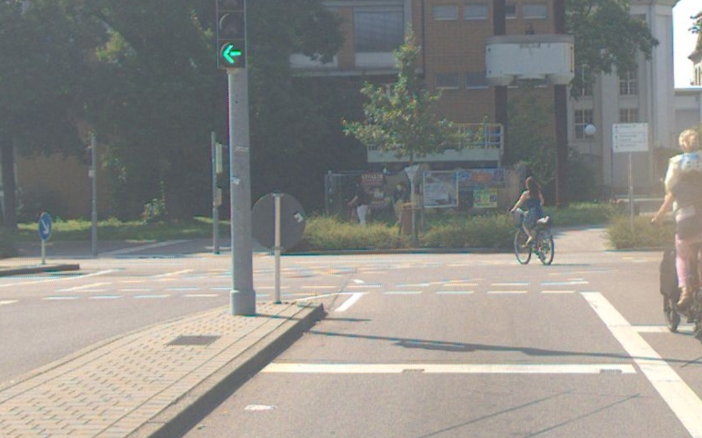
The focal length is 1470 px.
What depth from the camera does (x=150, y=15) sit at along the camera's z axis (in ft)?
172

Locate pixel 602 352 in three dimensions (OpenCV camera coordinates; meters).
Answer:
(2.13, 1.09, 12.37)

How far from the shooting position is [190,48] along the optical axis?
54.9 meters

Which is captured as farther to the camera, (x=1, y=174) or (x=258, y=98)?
(x=1, y=174)

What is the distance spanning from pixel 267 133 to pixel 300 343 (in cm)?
4135

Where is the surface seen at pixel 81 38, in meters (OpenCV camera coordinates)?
(-9.22, -5.95, 51.98)

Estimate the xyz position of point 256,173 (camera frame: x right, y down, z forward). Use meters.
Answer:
(-3.95, -1.86, 63.18)

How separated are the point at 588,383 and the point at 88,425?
383 cm

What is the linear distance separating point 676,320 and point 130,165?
53168 millimetres

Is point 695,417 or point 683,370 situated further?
point 683,370

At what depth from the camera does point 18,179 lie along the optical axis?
69.1m

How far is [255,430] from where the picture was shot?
8.88 meters

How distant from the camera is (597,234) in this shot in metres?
45.5

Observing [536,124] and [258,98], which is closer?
[258,98]

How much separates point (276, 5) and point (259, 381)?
4560cm

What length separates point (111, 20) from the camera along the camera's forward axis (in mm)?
52891

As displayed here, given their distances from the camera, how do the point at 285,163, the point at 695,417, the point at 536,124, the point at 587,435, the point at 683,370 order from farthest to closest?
1. the point at 536,124
2. the point at 285,163
3. the point at 683,370
4. the point at 695,417
5. the point at 587,435

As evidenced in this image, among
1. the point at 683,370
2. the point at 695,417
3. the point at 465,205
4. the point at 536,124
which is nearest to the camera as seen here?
the point at 695,417

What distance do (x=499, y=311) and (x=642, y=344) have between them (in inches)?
140

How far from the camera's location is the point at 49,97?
5198 cm

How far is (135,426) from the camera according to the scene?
27.7ft

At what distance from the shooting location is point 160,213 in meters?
58.8

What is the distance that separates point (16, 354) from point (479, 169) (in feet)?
129
